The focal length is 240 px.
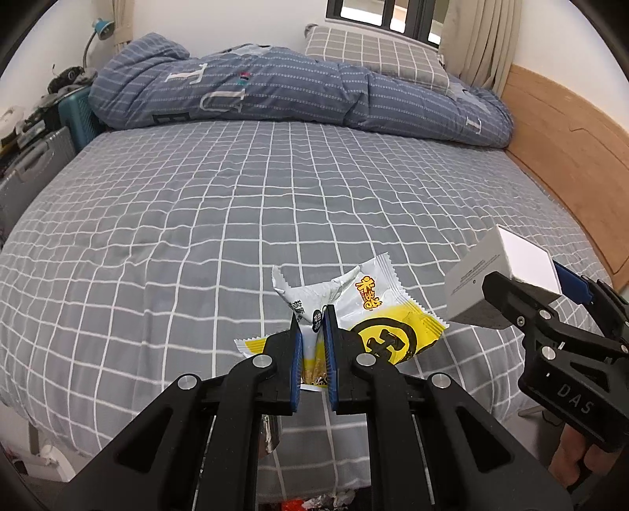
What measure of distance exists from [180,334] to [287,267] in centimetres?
14.4

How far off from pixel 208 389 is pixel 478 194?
68.5cm

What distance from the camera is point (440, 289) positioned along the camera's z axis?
0.934 ft

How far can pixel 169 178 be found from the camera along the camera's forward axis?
1.327 ft

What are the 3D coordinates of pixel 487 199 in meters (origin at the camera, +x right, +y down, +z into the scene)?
(0.464, -0.155, 0.504)

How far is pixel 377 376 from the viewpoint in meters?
0.067

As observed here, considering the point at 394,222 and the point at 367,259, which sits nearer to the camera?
the point at 367,259

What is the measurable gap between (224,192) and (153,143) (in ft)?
1.398

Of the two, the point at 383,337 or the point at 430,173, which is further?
the point at 430,173

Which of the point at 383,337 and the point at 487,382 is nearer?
the point at 383,337

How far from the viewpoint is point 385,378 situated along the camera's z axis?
0.216 feet

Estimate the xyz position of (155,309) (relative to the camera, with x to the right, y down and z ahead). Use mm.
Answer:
(-167, 55, 215)

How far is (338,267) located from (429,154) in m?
0.619

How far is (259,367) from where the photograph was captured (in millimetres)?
70

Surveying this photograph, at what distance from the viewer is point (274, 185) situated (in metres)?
0.406

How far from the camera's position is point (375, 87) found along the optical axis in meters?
0.629

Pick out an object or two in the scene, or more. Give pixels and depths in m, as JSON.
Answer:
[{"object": "box", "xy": [472, 284], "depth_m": 0.131}]

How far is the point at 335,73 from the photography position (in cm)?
59.7
